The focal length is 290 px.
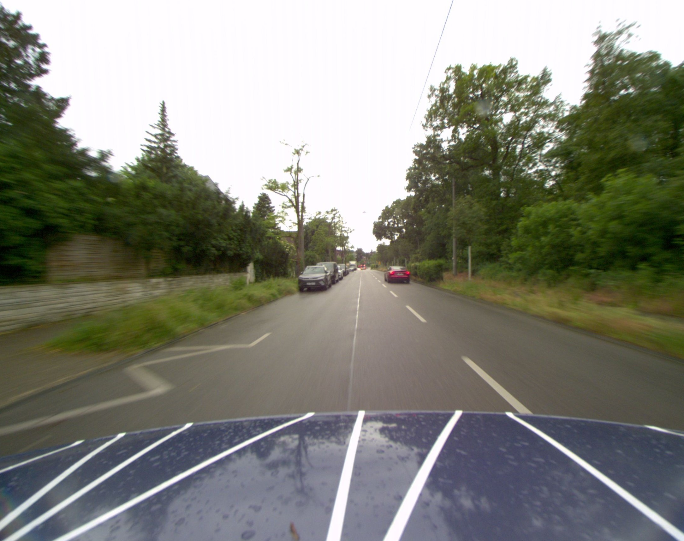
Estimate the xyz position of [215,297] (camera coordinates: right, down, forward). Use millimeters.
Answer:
(-4439, 954, 10401)

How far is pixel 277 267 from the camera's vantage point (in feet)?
96.1

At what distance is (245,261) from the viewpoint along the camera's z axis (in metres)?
20.8

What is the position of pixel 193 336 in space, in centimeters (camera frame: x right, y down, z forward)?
(-375, 165, 753)

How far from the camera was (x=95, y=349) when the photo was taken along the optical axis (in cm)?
593

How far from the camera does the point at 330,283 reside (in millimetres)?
20698

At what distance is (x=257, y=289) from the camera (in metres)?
14.5

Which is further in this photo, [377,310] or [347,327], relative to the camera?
[377,310]

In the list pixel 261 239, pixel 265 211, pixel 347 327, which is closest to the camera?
pixel 347 327

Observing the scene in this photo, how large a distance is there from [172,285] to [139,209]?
11.1ft

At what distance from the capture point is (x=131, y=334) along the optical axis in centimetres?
634

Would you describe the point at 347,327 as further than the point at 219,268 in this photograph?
No

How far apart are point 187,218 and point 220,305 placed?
17.7 ft

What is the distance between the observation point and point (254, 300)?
11.9 meters

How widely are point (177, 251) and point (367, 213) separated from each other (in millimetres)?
21379

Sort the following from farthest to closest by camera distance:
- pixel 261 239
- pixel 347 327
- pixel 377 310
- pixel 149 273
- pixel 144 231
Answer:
pixel 261 239 → pixel 149 273 → pixel 144 231 → pixel 377 310 → pixel 347 327

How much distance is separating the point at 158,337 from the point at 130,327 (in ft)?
1.95

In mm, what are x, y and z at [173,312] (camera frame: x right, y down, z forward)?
(-4060, 1001, 7261)

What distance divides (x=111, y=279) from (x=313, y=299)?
308 inches

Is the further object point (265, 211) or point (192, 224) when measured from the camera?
point (265, 211)

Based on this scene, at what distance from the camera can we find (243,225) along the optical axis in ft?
59.5

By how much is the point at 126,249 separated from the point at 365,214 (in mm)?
23940

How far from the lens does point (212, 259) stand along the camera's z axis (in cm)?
1586
